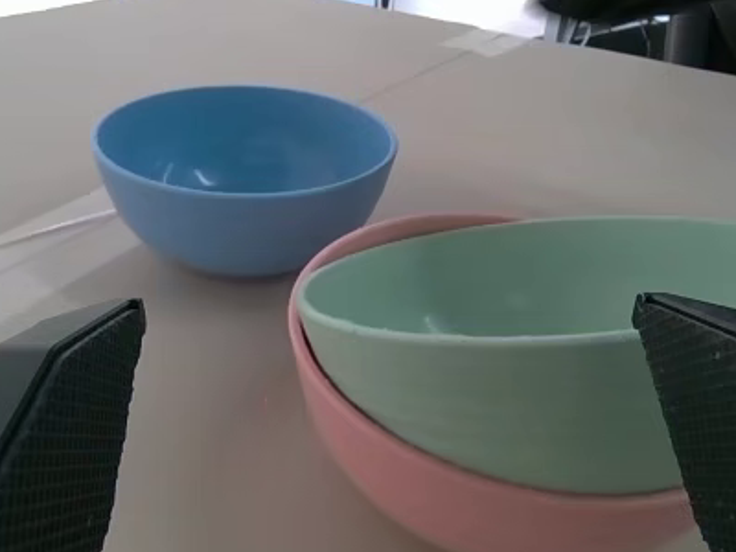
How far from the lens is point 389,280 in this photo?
0.257 metres

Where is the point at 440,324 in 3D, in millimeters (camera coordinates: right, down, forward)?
(26, 17, 262)

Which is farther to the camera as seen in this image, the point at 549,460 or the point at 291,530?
the point at 291,530

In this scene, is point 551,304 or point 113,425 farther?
point 551,304

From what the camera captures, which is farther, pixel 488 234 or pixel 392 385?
pixel 488 234

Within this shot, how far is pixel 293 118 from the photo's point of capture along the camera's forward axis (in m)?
0.389

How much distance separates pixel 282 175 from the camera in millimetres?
397

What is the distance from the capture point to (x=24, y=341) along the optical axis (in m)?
0.079

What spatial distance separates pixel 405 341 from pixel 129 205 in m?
0.195

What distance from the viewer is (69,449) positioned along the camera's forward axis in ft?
0.238

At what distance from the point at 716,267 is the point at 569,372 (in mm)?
108

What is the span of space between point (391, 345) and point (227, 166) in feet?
0.854

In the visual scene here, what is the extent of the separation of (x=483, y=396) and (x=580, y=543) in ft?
0.150

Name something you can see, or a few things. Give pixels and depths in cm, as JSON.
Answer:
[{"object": "nested bowls", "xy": [563, 348], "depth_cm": 14.2}]

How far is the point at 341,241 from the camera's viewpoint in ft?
0.846

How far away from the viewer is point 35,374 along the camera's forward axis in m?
0.071

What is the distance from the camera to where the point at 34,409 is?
0.218 feet

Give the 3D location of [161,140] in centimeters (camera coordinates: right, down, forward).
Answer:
(-10.8, -7.1, 37.3)
